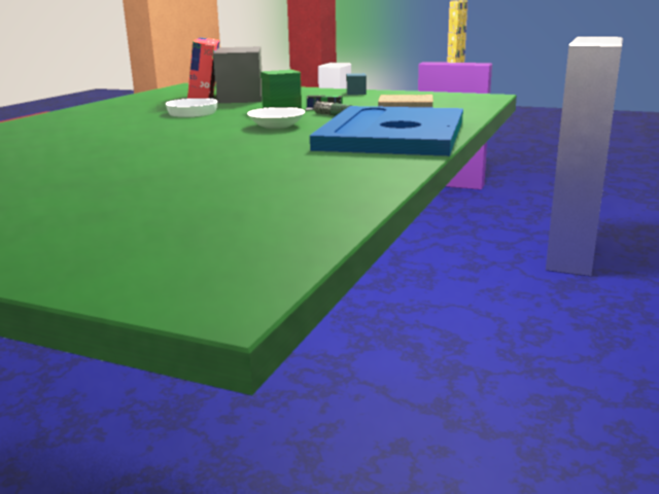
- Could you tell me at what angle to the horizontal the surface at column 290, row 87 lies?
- 90°.
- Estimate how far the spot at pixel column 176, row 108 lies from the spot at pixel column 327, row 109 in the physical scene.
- 235 mm.
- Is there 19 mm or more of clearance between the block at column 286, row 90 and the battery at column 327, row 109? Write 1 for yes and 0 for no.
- 1
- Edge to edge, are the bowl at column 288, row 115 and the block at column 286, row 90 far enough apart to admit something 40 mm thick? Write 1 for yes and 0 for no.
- 1
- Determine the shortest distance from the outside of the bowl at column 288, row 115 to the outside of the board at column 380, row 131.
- 50 mm.
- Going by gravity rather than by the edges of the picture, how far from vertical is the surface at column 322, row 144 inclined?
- 0°.
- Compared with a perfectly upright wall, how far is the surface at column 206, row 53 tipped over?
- 0°.
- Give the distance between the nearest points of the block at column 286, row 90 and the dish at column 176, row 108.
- 73 mm.
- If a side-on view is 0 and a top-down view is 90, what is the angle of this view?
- 21°.
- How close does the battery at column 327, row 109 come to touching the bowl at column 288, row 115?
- 64 mm.
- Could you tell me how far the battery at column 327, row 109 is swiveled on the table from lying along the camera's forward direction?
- 51°.
